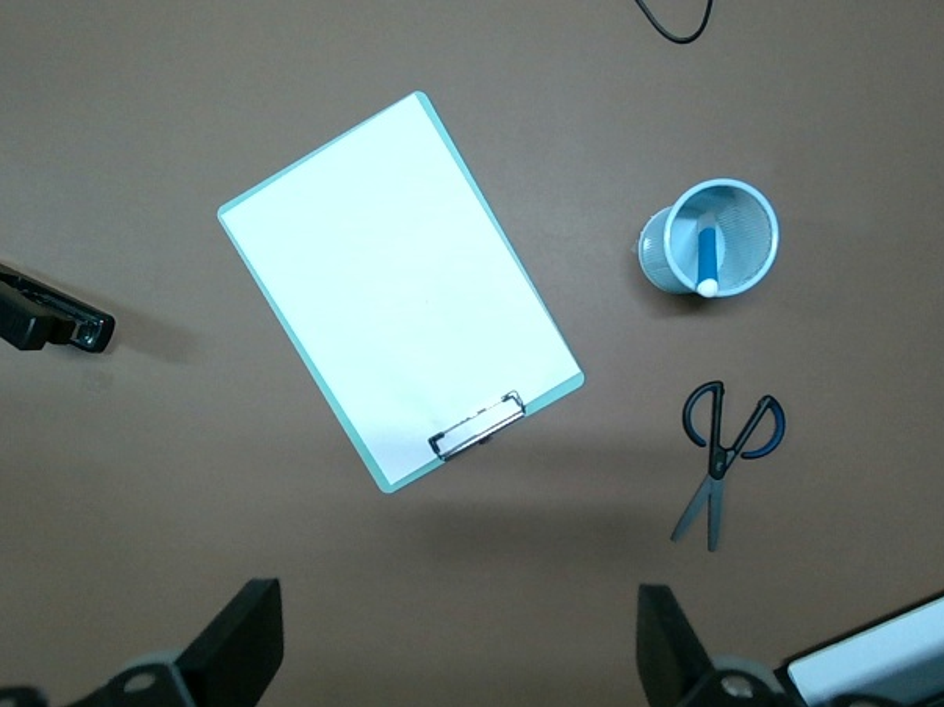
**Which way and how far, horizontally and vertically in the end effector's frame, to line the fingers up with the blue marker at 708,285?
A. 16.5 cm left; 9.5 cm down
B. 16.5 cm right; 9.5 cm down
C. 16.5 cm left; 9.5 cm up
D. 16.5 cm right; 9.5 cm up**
D

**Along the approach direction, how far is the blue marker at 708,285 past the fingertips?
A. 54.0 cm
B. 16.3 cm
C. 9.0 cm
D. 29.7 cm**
D

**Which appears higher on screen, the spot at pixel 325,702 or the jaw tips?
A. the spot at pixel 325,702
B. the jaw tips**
B

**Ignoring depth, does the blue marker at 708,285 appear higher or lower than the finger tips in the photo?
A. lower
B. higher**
B

